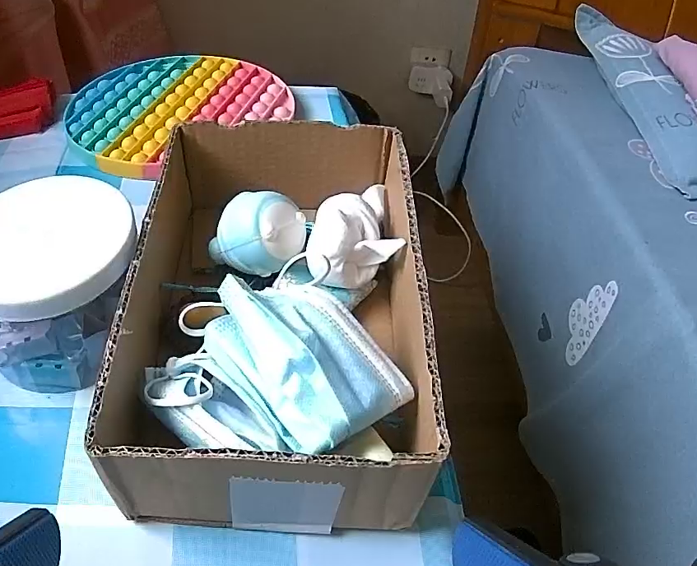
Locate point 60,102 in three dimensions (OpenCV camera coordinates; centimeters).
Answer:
(-25.7, -17.6, 50.8)

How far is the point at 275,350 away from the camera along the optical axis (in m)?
0.23

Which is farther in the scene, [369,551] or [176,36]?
[176,36]

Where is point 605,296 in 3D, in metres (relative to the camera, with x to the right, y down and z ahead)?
(0.309, 0.007, 0.694)

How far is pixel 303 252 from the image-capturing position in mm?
337

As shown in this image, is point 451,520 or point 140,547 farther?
point 451,520

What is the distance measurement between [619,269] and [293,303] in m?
0.54

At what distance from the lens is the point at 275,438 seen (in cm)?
22.5

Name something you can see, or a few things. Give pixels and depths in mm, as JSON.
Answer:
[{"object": "white soft toy", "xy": [352, 237], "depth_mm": 319}, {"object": "pale blue round toy", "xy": [256, 227], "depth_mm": 317}, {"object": "cardboard box", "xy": [262, 482], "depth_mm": 218}, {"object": "white lid", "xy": [40, 274], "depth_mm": 257}, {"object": "rainbow pop-it disc", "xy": [180, 108], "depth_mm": 494}, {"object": "bed", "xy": [690, 323], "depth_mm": 569}]

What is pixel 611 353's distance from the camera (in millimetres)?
670

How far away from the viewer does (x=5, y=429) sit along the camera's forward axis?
0.27 metres

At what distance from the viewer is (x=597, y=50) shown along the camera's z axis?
0.95 metres

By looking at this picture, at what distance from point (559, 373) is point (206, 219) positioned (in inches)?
21.98

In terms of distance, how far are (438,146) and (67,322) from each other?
102.3 centimetres

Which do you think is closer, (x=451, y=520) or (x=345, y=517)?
(x=345, y=517)

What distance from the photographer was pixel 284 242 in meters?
0.32

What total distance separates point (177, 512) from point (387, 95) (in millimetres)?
1186

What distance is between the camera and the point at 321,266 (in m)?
0.32
